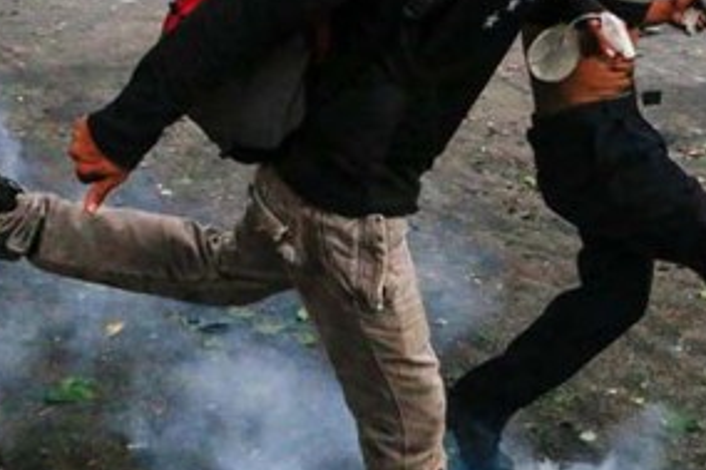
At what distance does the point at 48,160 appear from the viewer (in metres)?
6.53

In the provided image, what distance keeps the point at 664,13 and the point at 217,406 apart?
1.72 m

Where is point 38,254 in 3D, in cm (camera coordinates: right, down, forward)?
(-67, 4, 281)

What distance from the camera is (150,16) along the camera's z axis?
35.9 ft

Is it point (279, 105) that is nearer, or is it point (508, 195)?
point (279, 105)

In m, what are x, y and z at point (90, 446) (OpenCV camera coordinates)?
(-0.71, 0.58, 3.60)

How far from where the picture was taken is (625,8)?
9.78 feet

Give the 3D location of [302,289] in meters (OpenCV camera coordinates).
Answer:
(-0.10, 0.10, 2.48)

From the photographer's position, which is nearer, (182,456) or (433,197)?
(182,456)

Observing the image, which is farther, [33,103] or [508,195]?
[33,103]

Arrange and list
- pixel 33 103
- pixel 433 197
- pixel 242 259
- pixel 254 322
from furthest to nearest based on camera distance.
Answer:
pixel 33 103 > pixel 433 197 > pixel 254 322 > pixel 242 259

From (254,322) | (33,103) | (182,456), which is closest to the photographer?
(182,456)

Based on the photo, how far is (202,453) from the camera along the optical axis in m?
3.54

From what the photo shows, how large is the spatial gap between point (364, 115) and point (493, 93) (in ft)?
20.3

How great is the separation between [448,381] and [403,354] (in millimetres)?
1638

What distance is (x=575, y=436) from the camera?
3.64 meters

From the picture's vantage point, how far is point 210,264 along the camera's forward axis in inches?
107

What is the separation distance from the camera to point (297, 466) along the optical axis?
346 centimetres

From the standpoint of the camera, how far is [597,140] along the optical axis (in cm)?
293

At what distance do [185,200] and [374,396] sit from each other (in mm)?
3557

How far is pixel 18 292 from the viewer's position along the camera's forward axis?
4698mm

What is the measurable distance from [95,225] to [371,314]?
2.44ft

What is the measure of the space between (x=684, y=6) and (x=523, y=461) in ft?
4.29
